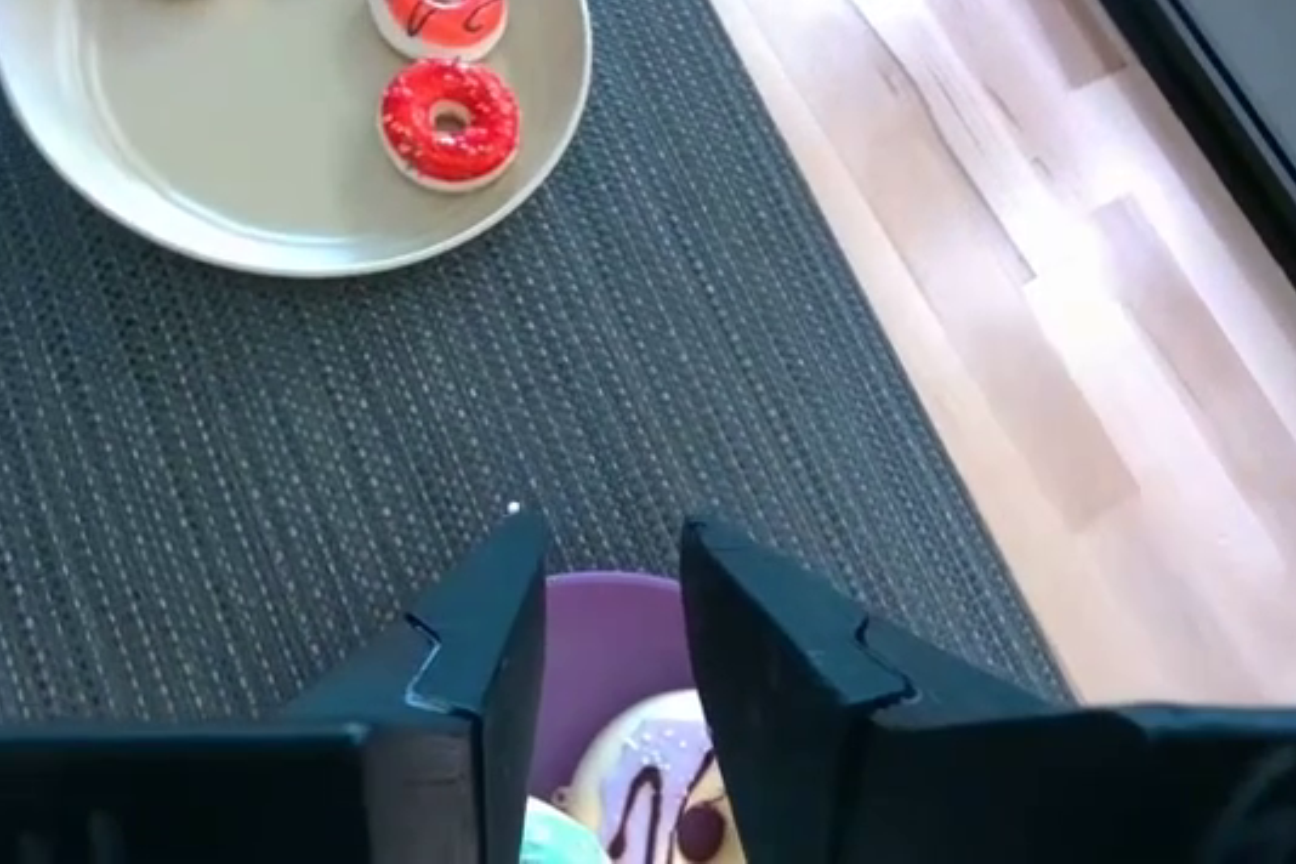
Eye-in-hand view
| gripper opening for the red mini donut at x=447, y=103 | 4.7 centimeters. |
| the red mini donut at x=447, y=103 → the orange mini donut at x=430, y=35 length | 2.7 centimeters. |
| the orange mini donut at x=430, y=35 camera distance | 28.4 centimeters. |
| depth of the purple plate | 24.8 centimeters. |
